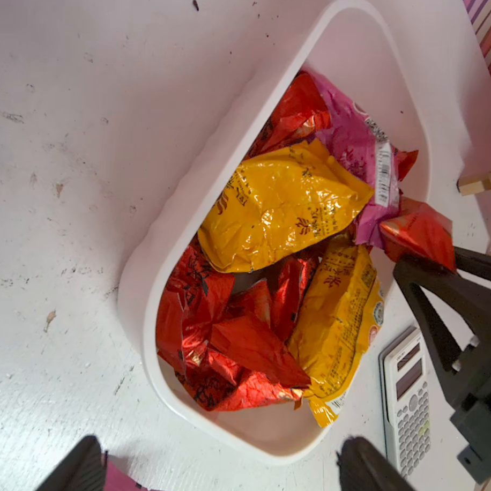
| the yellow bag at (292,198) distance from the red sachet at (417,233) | 3 inches |
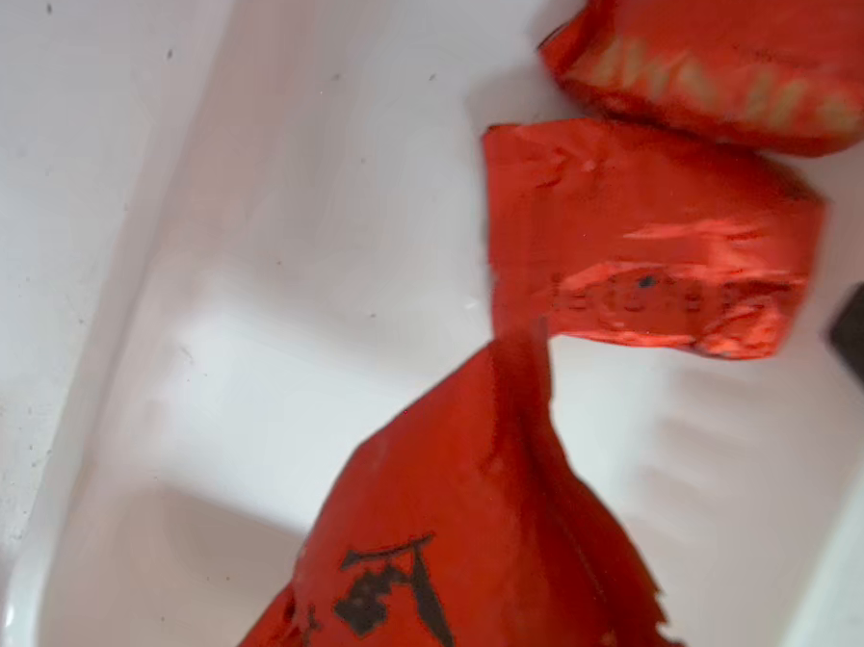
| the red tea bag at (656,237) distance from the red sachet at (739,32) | 2 inches |
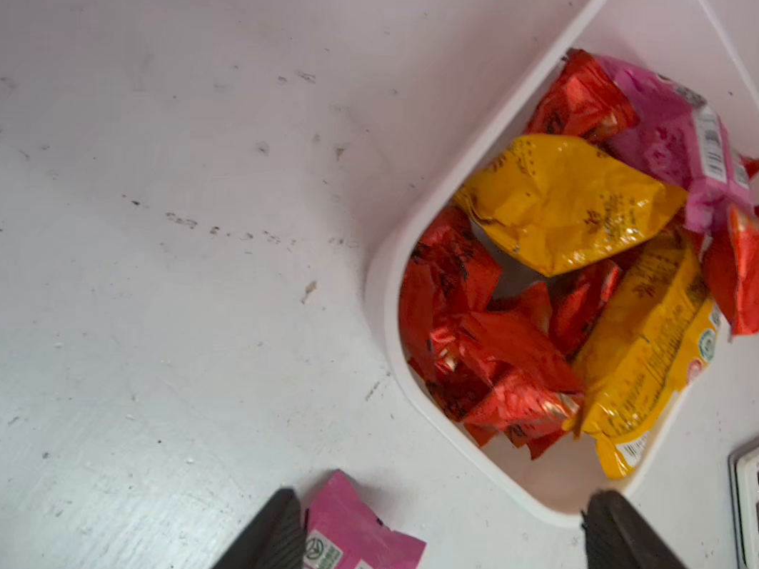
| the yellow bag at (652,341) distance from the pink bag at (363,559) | 6 inches |
